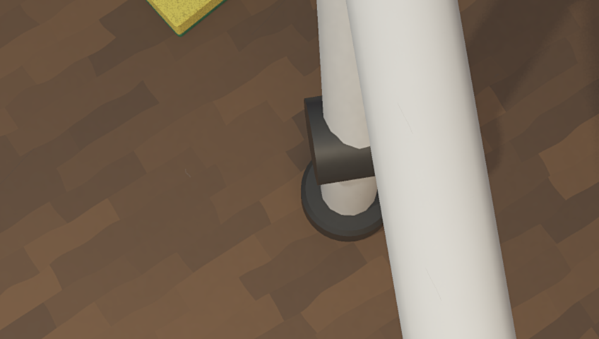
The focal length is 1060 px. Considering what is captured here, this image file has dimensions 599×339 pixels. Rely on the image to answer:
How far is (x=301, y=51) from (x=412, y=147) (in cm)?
54.5

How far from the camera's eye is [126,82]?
3.162 feet

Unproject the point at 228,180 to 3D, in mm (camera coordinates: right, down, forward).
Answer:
(-63, 10, 941)

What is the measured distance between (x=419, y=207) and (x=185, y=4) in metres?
0.562

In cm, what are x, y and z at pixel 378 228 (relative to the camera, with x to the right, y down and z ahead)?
(6.8, 5.1, 91.0)

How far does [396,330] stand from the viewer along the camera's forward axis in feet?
2.979

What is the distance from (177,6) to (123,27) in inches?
2.42

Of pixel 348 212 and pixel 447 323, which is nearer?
pixel 447 323

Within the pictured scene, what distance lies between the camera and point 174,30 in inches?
38.20

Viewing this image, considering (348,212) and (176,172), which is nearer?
(348,212)

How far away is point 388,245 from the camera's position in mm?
454

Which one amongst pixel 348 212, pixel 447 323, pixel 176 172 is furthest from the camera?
pixel 176 172

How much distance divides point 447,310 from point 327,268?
1.612 feet

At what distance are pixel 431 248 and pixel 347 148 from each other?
11.17 inches

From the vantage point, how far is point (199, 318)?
0.911 meters

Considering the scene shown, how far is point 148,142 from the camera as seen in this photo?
0.950m

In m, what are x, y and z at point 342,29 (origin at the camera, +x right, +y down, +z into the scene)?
(0.025, -0.081, 0.608)

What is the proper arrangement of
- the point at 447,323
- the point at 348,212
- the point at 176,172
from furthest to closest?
the point at 176,172, the point at 348,212, the point at 447,323

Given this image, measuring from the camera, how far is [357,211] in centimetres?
88.6

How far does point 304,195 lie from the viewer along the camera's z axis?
2.961ft

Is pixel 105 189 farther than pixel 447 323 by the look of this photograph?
Yes

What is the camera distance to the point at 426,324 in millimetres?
436

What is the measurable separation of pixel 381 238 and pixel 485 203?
0.488 metres
